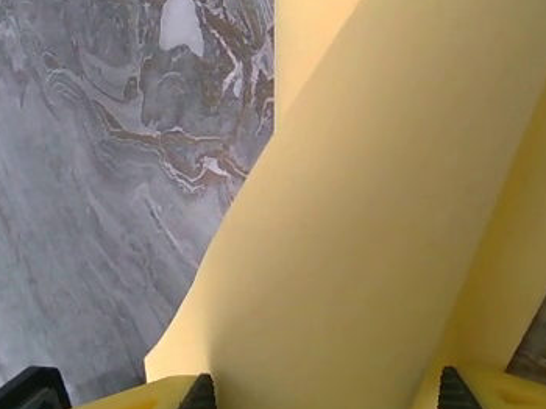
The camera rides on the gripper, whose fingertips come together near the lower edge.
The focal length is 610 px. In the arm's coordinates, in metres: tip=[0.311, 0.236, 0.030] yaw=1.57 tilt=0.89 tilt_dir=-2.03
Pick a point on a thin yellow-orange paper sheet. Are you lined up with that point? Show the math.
Thin yellow-orange paper sheet: pixel (467, 78)
Where the gripper would land if lowered straight down: (328, 400)
Offset right in the picture ≈ 0.024 m
Offset up in the picture ≈ 0.047 m
Picture right, in the arm's axes = (cos(yaw), sin(yaw)) = (cos(1.57), sin(1.57)) = (0.001, 1.000)
Picture up, in the arm's axes = (-sin(yaw), cos(yaw)) = (-1.000, 0.001)
Move = offset right · picture right + offset up · picture up = 0.024 · (0.001, 1.000) + 0.047 · (-1.000, 0.001) = (-0.047, 0.024) m
New position = tip + move = (0.311, 0.236) + (-0.047, 0.024) = (0.264, 0.260) m
Length of the move = √((-0.047)² + 0.024²) = 0.053 m
Lined up (within 0.02 m)? 0.053 ≥ 0.02, so no
